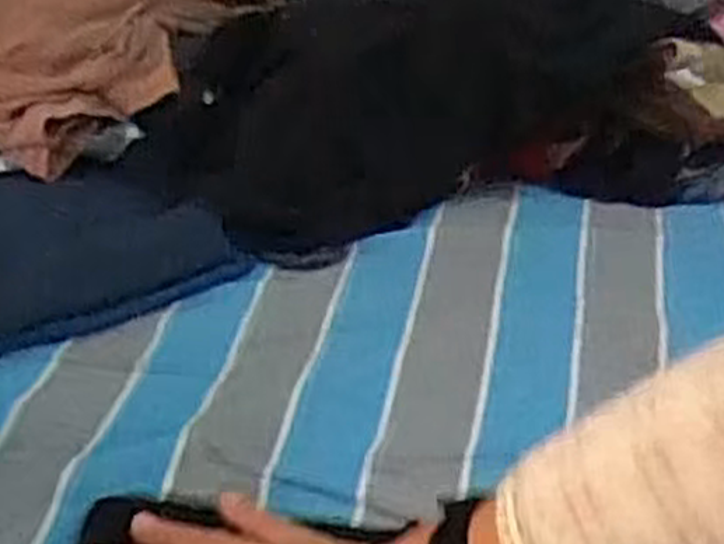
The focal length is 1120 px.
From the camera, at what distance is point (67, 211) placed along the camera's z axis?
0.767m

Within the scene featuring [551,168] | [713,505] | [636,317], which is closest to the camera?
[713,505]

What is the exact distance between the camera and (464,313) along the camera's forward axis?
28.66 inches

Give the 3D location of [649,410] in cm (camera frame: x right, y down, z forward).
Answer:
(10.6, 5.1, 41.0)

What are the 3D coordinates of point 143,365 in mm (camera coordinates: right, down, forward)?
(-132, 56, 700)

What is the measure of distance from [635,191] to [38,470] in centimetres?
46.6

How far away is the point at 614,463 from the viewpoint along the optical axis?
41.5cm

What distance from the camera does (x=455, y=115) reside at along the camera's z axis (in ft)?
2.625

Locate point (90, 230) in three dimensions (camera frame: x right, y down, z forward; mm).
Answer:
(-181, -28, 766)

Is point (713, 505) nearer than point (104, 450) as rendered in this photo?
Yes

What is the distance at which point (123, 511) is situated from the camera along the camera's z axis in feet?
1.976

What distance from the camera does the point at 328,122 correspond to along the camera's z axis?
802 millimetres

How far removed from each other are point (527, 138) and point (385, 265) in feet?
0.478

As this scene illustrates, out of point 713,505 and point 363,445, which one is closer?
point 713,505

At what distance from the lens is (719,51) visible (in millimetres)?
828

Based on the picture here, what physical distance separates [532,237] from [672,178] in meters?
0.126

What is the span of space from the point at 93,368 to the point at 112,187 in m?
0.131

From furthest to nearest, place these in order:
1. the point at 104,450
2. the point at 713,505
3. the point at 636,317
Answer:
the point at 636,317 → the point at 104,450 → the point at 713,505

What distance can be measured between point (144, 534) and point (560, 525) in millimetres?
252

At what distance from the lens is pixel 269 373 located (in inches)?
27.22

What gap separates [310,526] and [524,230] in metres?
0.300

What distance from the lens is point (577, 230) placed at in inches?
31.99

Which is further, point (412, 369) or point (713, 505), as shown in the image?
point (412, 369)
